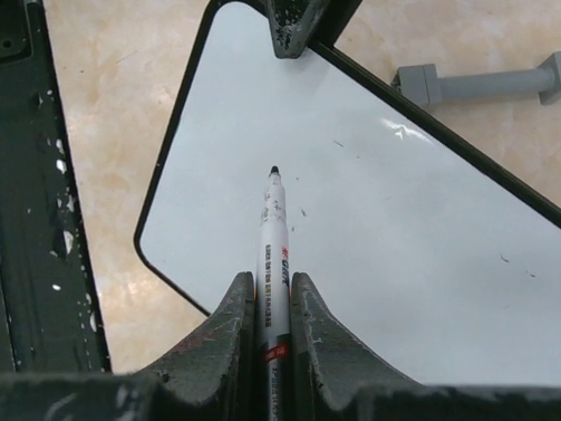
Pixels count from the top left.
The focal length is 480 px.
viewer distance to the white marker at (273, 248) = 14.6 cm
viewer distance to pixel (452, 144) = 19.2 cm
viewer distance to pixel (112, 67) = 40.2 cm
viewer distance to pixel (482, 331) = 21.8 cm
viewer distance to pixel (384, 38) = 40.7 cm
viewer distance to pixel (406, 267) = 22.6 cm
